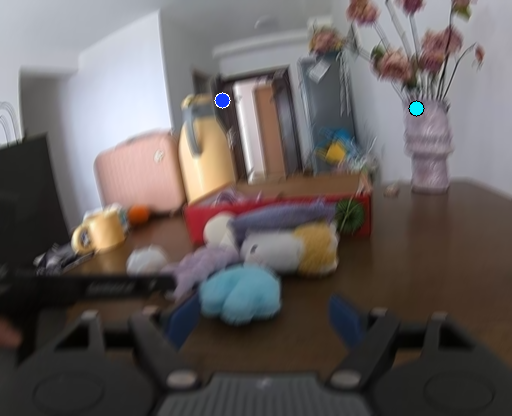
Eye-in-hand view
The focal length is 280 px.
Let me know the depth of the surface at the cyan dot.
roughly 0.58 m
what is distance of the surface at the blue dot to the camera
roughly 4.52 m
